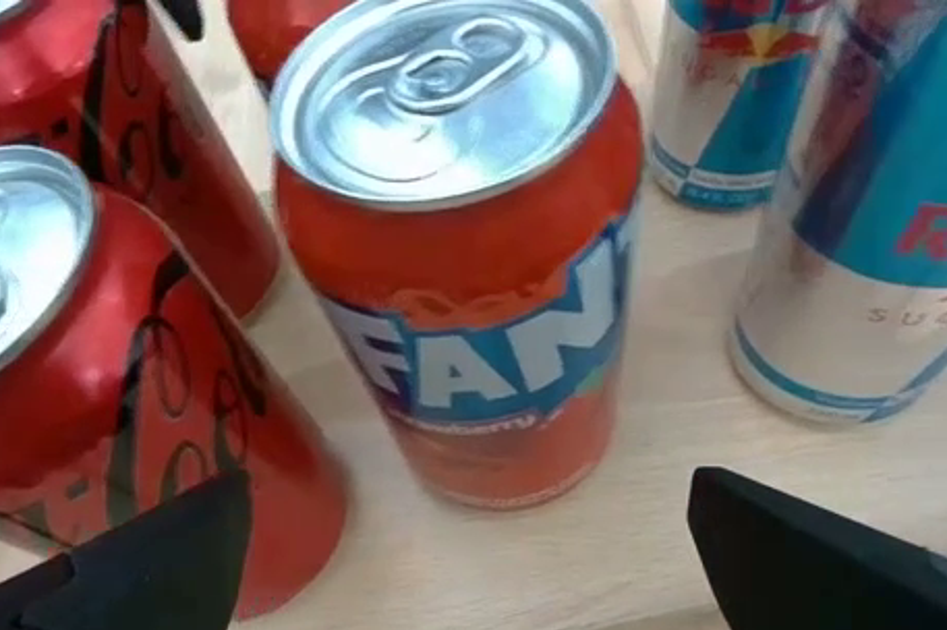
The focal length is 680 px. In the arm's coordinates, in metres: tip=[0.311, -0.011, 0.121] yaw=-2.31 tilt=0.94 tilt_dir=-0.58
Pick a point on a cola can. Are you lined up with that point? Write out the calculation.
Cola can: pixel (9, 355)
Where the gripper would land if lowered vertically: (522, 619)
Offset right in the image: about -0.063 m
Offset up in the image: about 0.011 m
Image right, in the arm's axes = (cos(yaw), sin(yaw)) = (cos(-2.31), sin(-2.31)) = (-0.674, -0.739)
Image up, in the arm's axes = (-sin(yaw), cos(yaw)) = (0.739, -0.674)
Move = offset right * image right + offset up * image up = -0.063 * (-0.674, -0.739) + 0.011 * (0.739, -0.674) = (0.051, 0.039) m
Target = tip + move = (0.311, -0.011) + (0.051, 0.039) = (0.362, 0.028) m
Length of the move = sqrt(0.051^2 + 0.039^2) = 0.064 m
Lined up (within 0.02 m)? 0.064 >= 0.02, so no
